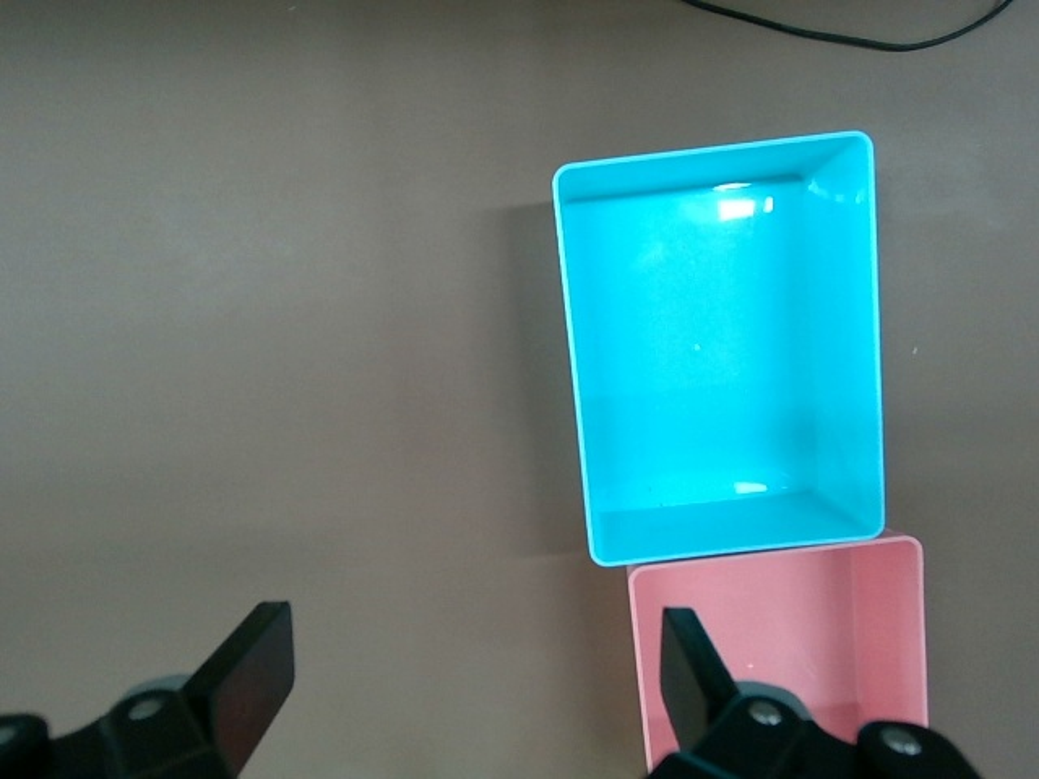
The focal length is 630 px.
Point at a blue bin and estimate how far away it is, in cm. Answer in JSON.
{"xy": [719, 266], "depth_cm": 57.7}
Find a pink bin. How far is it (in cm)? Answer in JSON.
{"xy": [820, 624], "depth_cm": 62.2}
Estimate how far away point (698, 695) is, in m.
0.116
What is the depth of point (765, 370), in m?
0.589
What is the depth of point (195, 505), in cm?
61.6
